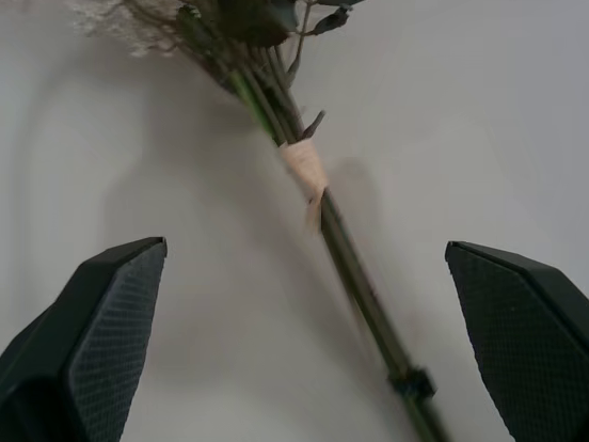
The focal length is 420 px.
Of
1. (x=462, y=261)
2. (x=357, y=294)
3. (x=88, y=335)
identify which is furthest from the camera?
(x=357, y=294)

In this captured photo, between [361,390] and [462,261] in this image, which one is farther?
[361,390]

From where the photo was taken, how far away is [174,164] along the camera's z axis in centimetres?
17.9

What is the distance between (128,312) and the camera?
0.076 m

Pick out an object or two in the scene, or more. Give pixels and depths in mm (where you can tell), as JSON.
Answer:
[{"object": "dark tie", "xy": [410, 383]}, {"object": "pale tape wrap", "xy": [306, 172], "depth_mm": 152}]

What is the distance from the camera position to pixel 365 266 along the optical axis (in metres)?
0.166

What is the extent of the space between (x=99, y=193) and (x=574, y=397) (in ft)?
0.579

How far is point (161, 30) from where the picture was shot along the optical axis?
165 millimetres

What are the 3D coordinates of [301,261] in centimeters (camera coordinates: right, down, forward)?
(0.3, 1.6, 16.6)

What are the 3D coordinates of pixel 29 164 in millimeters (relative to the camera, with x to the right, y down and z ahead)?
(-121, -26, 186)

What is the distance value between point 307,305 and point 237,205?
0.163ft

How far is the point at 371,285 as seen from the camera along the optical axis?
0.510 feet

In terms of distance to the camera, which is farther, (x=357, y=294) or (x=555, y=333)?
(x=357, y=294)

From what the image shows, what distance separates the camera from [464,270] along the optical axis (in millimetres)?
96

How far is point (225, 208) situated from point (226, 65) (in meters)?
0.056

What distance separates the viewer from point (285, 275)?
166 mm

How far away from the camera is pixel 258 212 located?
0.172 metres

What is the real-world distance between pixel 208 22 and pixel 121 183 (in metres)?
0.076
